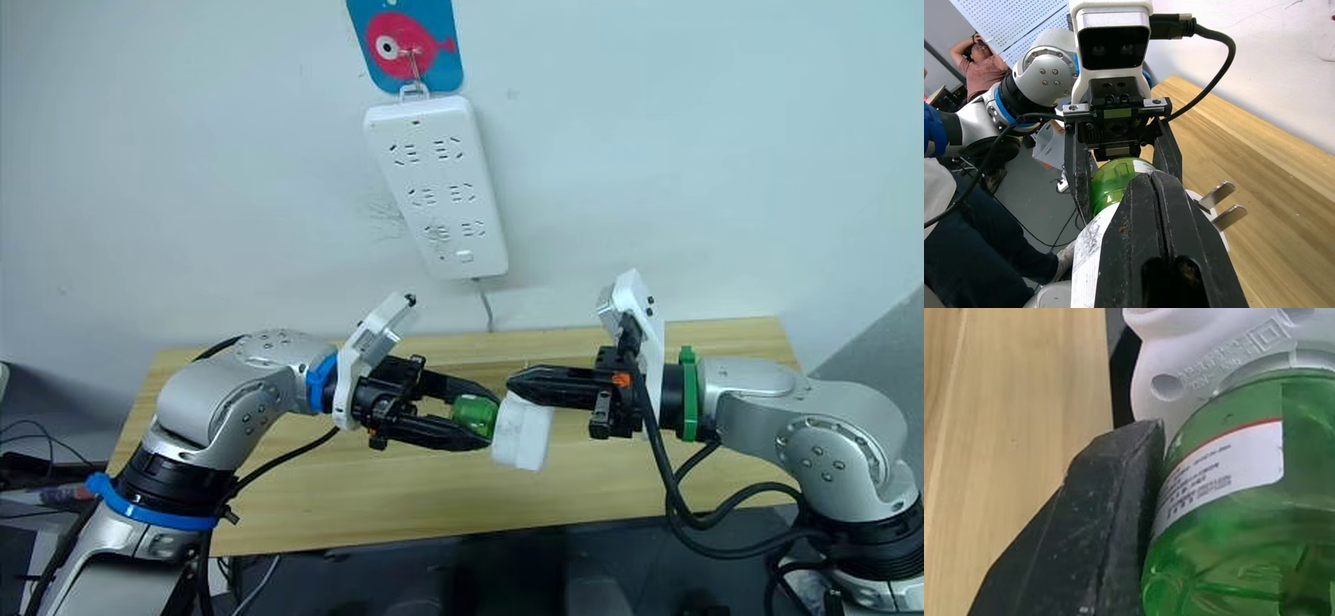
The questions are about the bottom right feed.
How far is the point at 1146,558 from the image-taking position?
0.082 meters

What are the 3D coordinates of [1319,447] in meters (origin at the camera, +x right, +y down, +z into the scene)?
(0.026, -0.002, 0.081)

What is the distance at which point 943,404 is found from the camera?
1.182ft

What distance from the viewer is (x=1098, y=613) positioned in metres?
0.063

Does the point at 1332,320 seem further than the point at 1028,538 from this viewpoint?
Yes

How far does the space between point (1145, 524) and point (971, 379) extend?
0.314 m

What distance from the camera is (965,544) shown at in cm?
31.3

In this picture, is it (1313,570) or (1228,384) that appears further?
(1228,384)

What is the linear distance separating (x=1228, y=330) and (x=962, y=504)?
0.813 feet

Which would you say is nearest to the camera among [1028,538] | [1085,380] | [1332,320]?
[1028,538]

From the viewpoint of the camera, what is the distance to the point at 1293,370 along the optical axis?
86mm

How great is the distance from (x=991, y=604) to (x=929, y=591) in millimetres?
244

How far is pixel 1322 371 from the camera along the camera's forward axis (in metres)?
0.085

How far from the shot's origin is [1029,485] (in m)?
0.346

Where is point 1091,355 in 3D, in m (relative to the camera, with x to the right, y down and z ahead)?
(-0.025, -0.075, 0.442)

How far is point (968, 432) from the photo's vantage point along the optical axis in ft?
1.161

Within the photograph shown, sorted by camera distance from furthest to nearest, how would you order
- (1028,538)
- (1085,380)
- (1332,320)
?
(1085,380) > (1332,320) > (1028,538)

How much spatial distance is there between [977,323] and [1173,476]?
0.358 metres

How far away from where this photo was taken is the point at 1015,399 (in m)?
0.382

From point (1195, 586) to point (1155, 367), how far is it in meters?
0.041

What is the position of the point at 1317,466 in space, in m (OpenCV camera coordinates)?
(0.024, 0.001, 0.076)

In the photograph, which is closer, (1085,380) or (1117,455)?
(1117,455)

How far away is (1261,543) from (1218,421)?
0.022 meters
